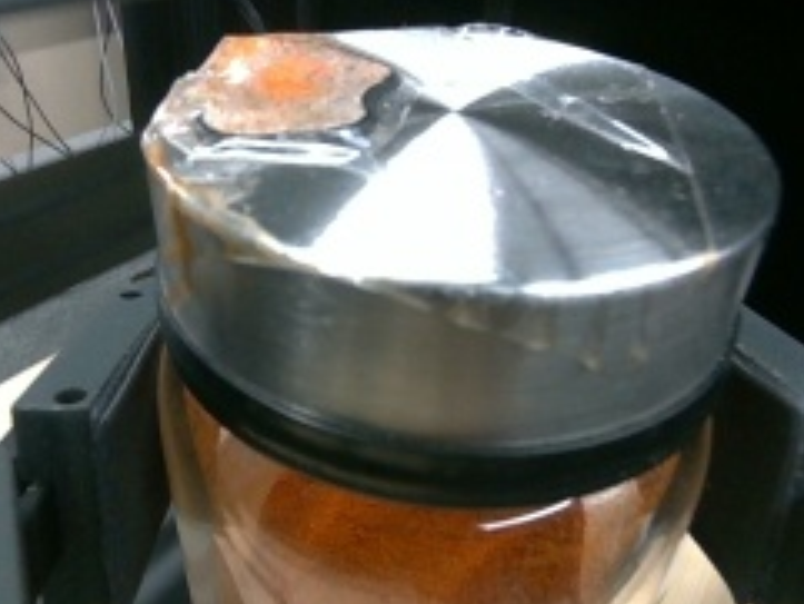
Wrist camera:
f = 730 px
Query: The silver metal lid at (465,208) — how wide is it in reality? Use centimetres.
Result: That'd be about 5.3 cm.
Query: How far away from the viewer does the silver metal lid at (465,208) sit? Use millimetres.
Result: Its depth is about 61 mm.
